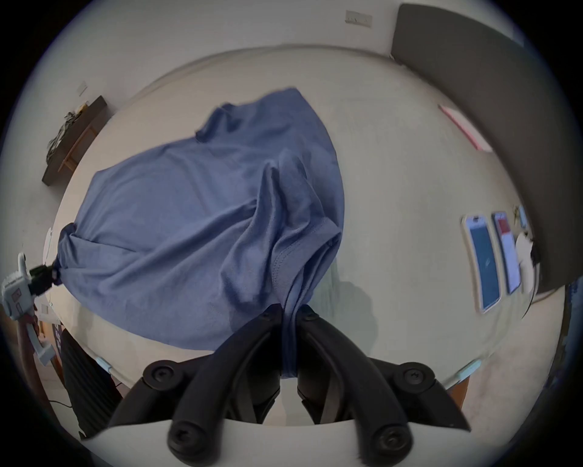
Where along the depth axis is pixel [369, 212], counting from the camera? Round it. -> 8 inches
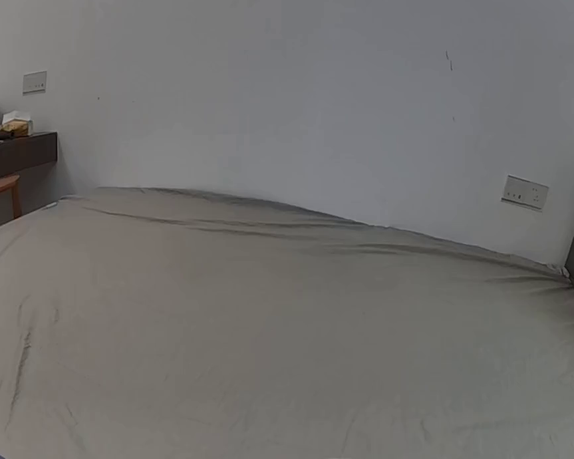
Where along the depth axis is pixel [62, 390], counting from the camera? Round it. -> 18 inches
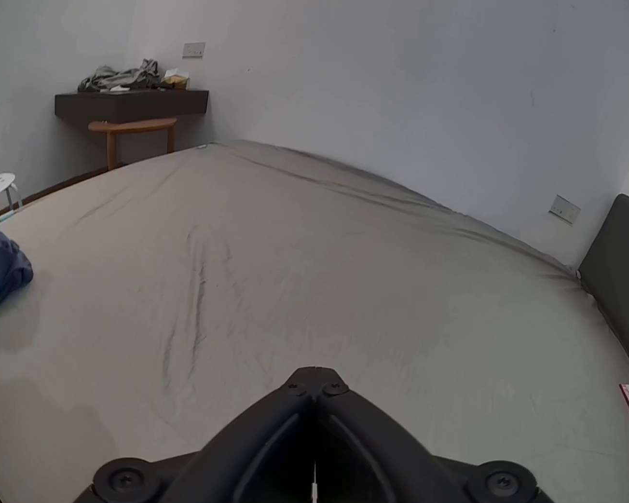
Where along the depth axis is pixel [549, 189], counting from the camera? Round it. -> 37 inches
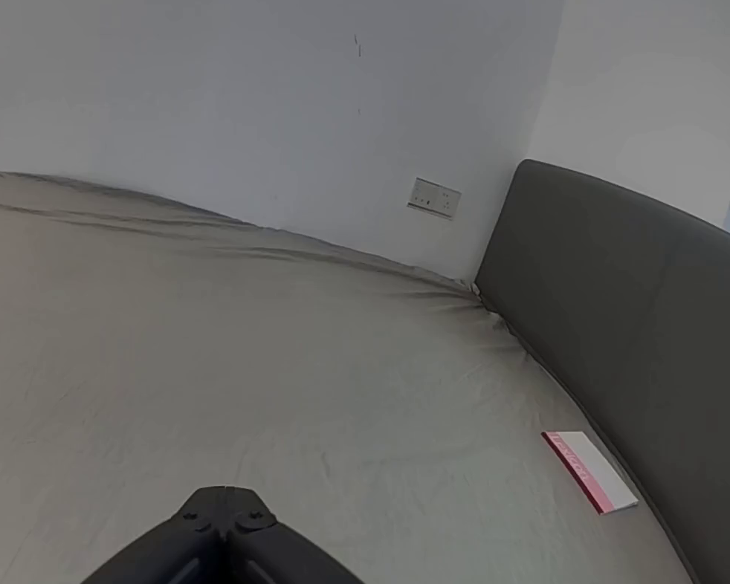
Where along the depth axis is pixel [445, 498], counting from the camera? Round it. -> 21 inches
